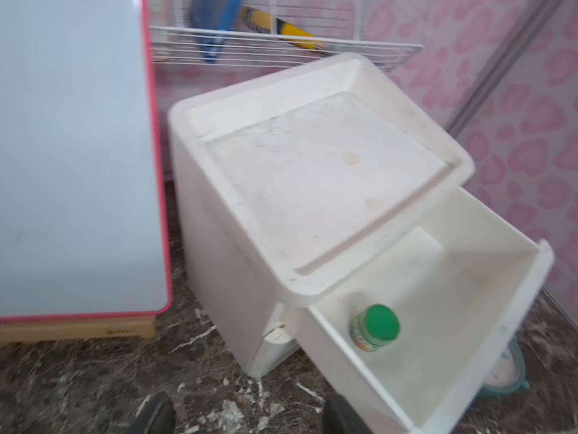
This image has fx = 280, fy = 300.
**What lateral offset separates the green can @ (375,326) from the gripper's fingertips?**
11.7cm to the right.

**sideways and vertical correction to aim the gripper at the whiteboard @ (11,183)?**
23.3cm to the left, then 1.8cm up.

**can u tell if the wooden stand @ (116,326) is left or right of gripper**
Left.

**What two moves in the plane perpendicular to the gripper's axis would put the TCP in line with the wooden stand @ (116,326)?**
16.6cm to the left, then 15.4cm down.

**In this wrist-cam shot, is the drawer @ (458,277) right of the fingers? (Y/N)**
Y.

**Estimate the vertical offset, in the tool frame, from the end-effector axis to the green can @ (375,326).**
8.7cm down.

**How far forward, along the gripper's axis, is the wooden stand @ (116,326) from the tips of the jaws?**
About 21.4cm.

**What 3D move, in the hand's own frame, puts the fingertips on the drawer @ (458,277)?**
25.7cm to the right, then 9.4cm down, then 22.6cm forward.

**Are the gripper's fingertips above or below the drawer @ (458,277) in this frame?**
Below.

